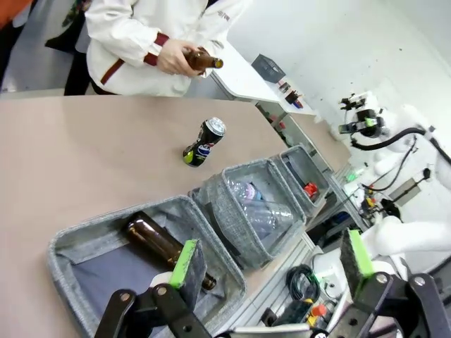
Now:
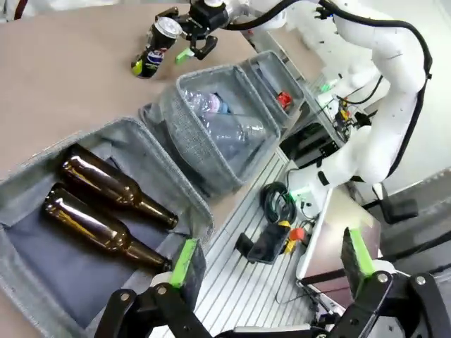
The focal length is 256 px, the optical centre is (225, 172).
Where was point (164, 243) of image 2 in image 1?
[202, 302]
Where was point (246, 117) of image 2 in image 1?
[277, 204]
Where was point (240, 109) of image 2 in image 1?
[271, 197]
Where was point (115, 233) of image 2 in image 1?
hidden
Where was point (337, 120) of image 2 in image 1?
[363, 208]
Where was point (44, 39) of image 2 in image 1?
[112, 119]
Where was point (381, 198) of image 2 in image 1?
[406, 280]
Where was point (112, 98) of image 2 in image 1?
[167, 180]
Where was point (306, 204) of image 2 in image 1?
[329, 285]
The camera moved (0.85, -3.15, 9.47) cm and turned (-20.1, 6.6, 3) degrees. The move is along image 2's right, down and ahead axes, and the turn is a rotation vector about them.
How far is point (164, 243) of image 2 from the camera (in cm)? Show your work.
Match in image 1: (202, 302)
Lens distortion: too large to triangulate
Depth by eye: about 38.4 cm
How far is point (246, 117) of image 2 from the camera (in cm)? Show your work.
Match in image 1: (277, 204)
Lens distortion: small
With the camera's turn undone = (277, 204) rotated by (20.1, -6.6, -3) degrees = (247, 111)
Disparity in y = 111 - 117 = -6 px, too small to triangulate
Depth by eye: about 64.1 cm
